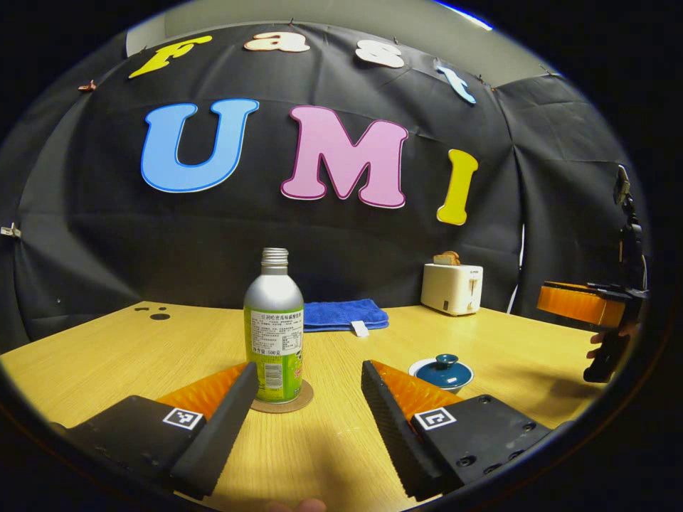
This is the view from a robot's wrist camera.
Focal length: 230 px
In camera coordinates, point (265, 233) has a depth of 0.512 meters.
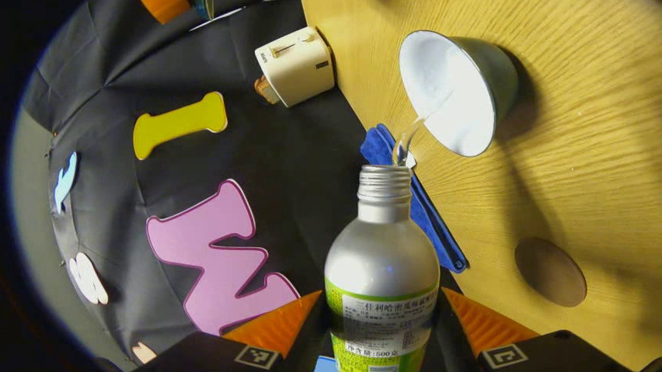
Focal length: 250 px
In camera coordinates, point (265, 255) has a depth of 0.475 meters.
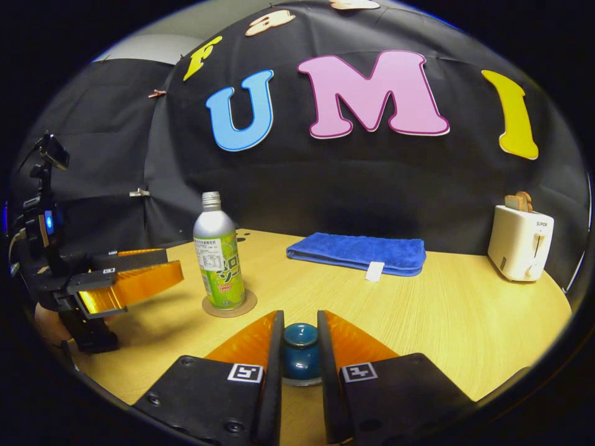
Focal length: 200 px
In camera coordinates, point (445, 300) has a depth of 0.265 meters.
